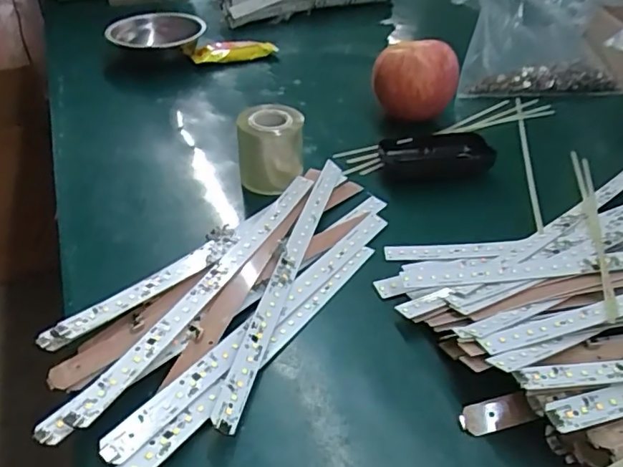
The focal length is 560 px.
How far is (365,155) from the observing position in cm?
56.0

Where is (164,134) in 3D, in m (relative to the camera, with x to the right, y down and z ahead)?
(-0.159, -0.107, 0.601)

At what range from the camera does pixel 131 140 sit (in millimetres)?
583

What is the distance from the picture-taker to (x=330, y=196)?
512mm

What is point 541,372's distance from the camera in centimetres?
31.6

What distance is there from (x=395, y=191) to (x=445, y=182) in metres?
0.052

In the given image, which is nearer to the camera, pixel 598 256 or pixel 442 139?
pixel 598 256

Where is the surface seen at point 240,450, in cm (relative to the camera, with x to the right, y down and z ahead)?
(-4.1, 12.8, 32.7)

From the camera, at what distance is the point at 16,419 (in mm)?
1148

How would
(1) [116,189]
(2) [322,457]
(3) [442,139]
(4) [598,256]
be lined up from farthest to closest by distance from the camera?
(3) [442,139]
(1) [116,189]
(4) [598,256]
(2) [322,457]

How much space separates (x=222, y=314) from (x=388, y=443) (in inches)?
5.52

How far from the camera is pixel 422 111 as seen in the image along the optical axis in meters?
0.603

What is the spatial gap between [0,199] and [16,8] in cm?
59.2

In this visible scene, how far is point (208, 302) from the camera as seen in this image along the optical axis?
0.391 meters

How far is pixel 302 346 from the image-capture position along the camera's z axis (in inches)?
15.34

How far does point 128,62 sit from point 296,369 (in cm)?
53.4

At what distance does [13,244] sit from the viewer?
1.231 meters

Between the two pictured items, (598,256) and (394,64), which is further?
(394,64)

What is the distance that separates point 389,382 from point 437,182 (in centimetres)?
23.9

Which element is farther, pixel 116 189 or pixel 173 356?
pixel 116 189

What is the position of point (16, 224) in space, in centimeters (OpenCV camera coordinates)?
(-64.8, -2.0, 122.4)

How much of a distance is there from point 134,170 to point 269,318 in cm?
24.2

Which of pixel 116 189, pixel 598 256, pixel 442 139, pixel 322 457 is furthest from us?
pixel 442 139
